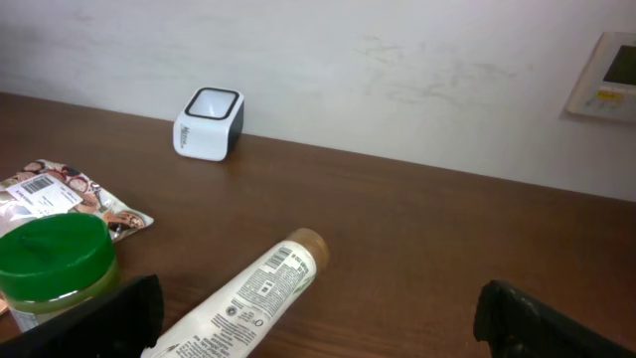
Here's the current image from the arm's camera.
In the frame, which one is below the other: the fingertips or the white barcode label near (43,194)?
the fingertips

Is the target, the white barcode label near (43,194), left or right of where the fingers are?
left

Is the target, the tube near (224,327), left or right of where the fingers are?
left

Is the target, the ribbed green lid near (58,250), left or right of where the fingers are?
left

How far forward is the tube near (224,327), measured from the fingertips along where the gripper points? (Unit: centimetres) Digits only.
9.5

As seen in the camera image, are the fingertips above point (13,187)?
no

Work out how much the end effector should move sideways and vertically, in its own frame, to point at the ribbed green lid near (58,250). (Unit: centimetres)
left by 17.5, down by 6.3

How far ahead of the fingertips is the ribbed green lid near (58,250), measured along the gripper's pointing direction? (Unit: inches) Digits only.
4.1

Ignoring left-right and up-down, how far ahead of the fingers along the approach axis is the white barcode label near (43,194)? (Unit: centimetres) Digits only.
22.0

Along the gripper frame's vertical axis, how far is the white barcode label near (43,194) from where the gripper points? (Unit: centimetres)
down by 8.2

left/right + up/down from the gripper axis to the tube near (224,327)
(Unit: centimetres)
left by 6.7, down by 12.5

